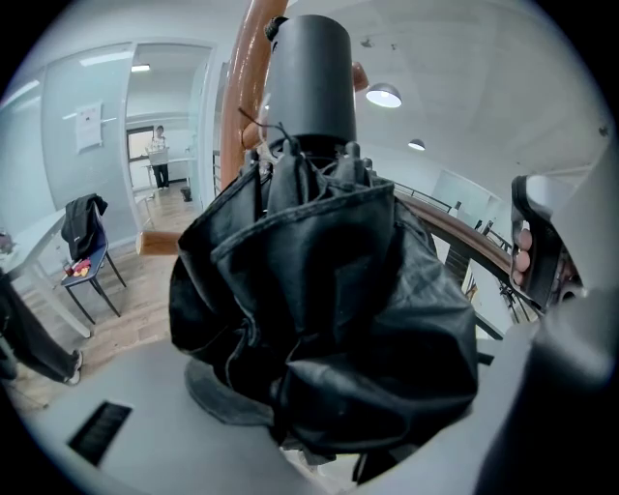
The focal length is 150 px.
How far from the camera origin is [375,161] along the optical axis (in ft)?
15.920

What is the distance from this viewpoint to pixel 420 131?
3046 millimetres

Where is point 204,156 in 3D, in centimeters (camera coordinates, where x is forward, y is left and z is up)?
(147.1, 132.1, 114.4)

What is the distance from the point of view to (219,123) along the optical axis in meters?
3.086

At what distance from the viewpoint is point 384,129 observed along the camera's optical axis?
3648mm

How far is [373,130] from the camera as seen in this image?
3.889 metres

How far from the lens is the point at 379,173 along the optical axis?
4973mm

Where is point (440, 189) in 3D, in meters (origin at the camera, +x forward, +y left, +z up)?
(4.010, -4.767, 1.996)

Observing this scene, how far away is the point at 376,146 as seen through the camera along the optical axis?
446.5 centimetres

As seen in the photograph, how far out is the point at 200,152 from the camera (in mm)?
1419

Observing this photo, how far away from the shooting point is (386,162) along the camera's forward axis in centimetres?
465.5

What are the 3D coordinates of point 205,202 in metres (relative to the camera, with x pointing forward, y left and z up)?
(1.844, 1.497, 0.627)
